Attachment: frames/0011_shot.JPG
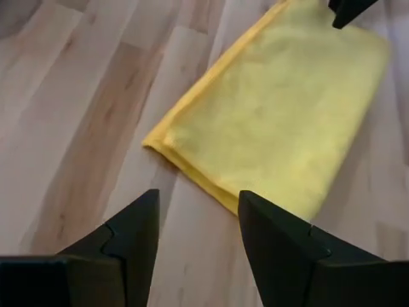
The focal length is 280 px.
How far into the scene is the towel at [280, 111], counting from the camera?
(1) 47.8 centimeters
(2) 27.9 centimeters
2
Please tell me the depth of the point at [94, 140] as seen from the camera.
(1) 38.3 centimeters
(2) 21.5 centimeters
2
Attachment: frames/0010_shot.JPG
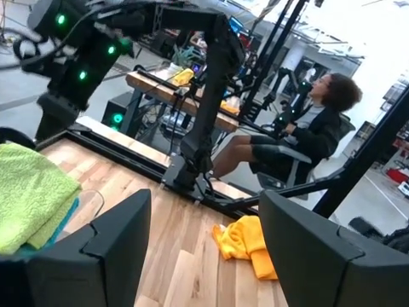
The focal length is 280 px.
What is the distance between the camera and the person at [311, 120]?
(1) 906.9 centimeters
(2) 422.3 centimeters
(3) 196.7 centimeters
3
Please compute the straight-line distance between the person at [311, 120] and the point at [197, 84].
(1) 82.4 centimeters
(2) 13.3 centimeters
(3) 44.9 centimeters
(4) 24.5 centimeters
1
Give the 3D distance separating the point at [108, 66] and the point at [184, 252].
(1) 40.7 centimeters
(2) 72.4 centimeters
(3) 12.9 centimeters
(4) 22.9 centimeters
1
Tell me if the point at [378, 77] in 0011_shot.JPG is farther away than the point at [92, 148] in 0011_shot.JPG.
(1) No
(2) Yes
2
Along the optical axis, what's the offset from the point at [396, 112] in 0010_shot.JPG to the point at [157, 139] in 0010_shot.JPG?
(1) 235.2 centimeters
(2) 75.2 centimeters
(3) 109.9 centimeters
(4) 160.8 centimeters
1
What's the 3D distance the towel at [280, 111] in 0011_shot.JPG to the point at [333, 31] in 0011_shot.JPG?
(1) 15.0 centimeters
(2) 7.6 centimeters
1
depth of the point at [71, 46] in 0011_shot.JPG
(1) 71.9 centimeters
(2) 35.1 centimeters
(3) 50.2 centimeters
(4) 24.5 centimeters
4
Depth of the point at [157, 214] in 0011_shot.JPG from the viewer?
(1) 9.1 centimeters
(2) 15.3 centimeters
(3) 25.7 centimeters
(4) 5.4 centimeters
1
